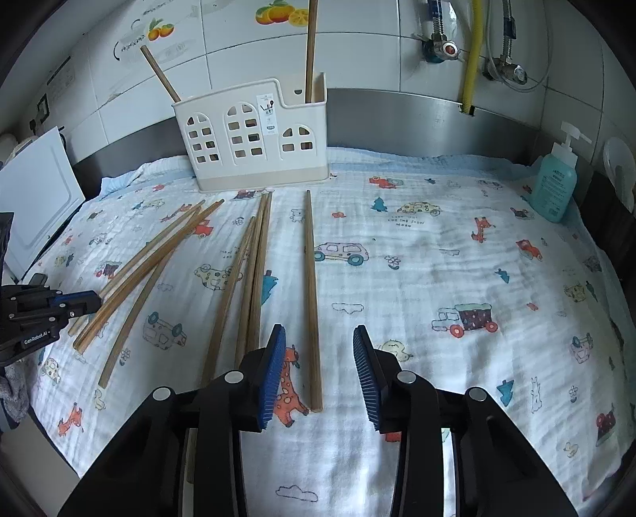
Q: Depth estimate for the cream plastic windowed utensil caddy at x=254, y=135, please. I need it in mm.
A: 253 millimeters
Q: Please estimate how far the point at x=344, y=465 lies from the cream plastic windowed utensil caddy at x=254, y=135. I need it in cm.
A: 31.8 centimeters
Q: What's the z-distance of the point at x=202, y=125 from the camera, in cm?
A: 23.9 centimeters
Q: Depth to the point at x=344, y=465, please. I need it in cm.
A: 9.9 centimeters
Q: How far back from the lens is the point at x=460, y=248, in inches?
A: 8.0 inches
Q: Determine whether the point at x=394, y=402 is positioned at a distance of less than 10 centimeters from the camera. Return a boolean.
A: true
